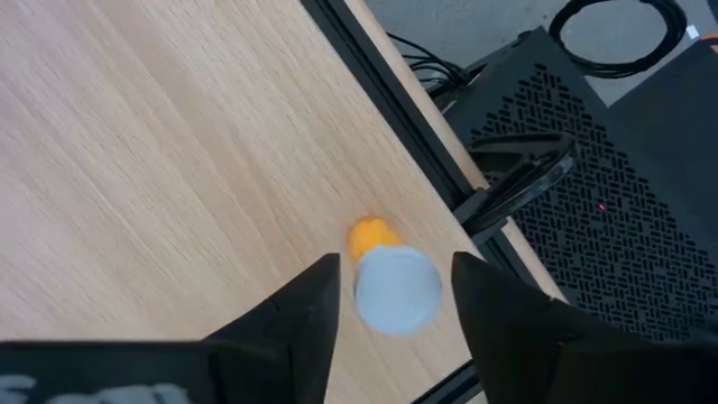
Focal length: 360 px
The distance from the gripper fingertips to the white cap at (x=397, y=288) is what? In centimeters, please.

0.7

